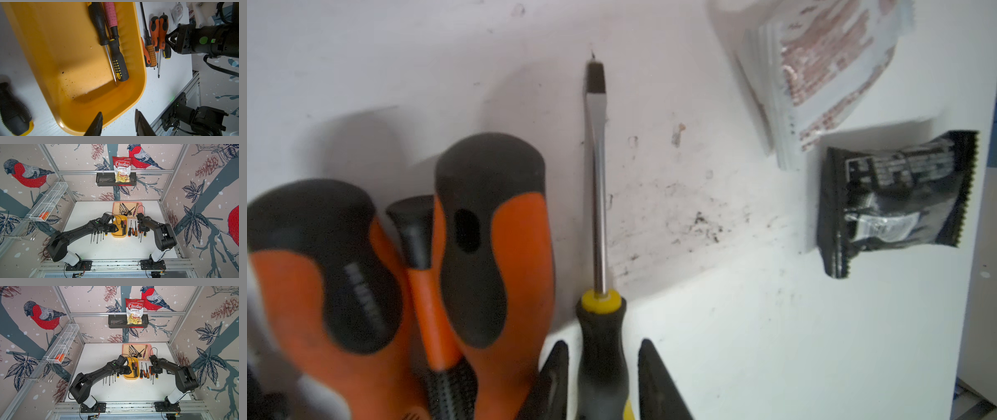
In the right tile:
Prompt: Please say if the pale packet @ <825, 70> is on the left or right of the tool.
Response: Right.

Prompt: To center the black-and-yellow screwdriver @ <599, 190> on the gripper's axis, what sideways and vertical motion is required?
Response: Left 0.0 inches / up 1.9 inches.

Prompt: is the black packet @ <894, 203> on the gripper's right side
Response: Yes.

Prompt: 0.63 inches forward along the gripper axis — would that still leave it short of the black packet @ <894, 203>?
Response: Yes.

Prompt: How much further along its pointing direction must the tool tip go to reach the level of the black-and-yellow screwdriver @ <599, 190>?
Response: 0.8 inches.

Prompt: Forward gap along the gripper's axis between gripper tips and the pale packet @ <825, 70>?
Response: 1.4 inches.

